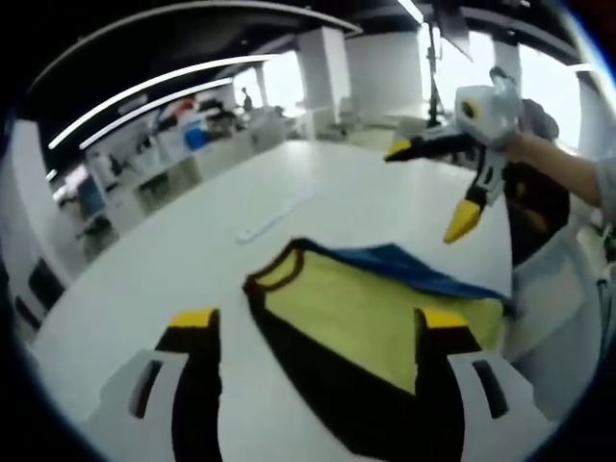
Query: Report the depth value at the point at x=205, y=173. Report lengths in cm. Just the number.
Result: 196.1
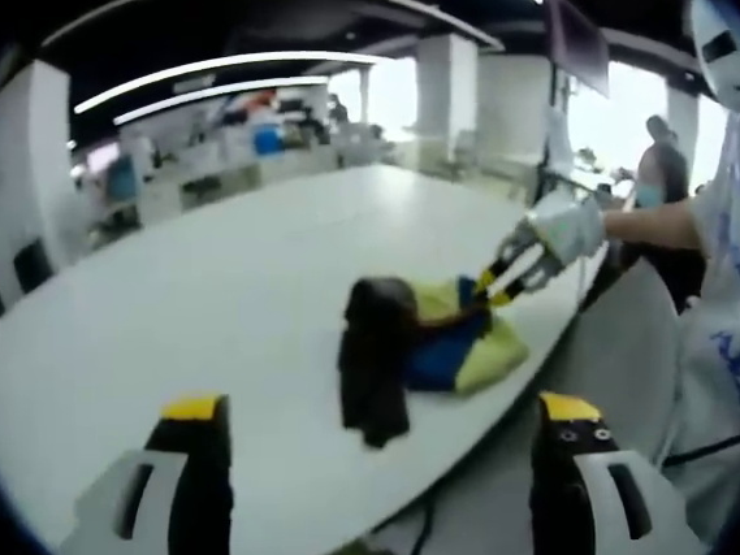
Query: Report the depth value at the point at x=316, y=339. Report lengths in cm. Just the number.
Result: 36.9
